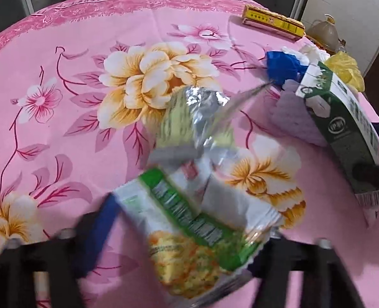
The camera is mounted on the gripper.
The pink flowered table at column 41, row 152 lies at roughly 130 mm from the camera.
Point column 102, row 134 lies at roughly 148 mm from the camera.
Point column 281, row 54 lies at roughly 191 mm from the camera.
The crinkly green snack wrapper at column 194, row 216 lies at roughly 93 mm from the camera.
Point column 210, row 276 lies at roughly 71 mm from the camera.
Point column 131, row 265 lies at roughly 103 mm from the camera.
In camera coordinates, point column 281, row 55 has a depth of 191 mm.
